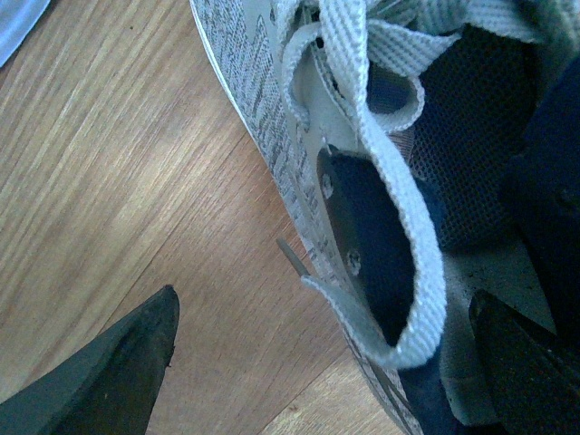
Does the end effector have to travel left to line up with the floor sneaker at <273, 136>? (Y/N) Y
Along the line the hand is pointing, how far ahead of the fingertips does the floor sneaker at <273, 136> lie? about 20 mm
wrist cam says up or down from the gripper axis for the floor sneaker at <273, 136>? up
